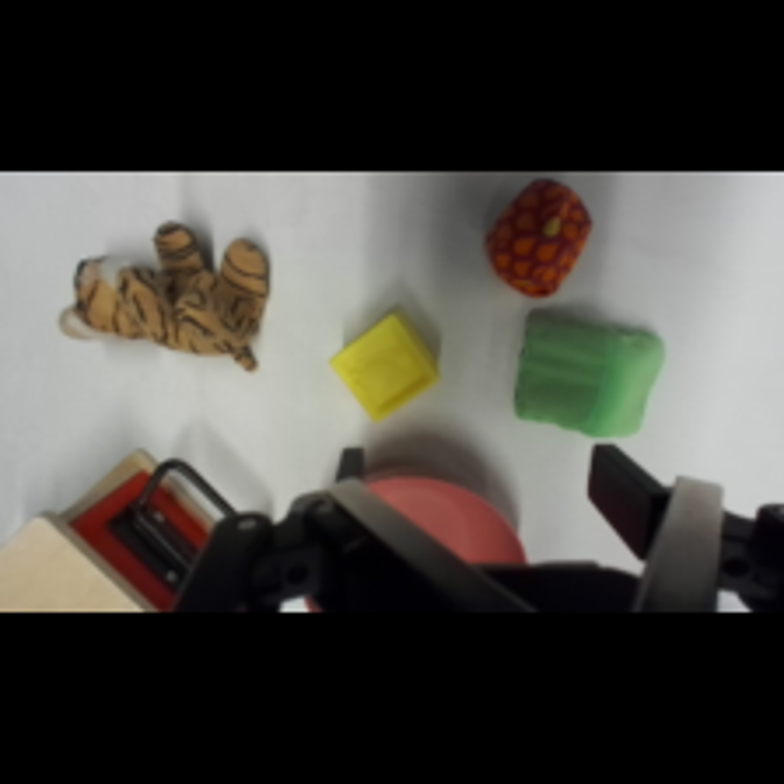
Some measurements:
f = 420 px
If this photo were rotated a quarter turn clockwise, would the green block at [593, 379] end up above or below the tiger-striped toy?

Below

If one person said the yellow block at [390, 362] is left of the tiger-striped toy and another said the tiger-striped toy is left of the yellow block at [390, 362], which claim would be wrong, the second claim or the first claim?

The first claim

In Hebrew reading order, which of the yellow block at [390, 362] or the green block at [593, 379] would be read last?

The yellow block

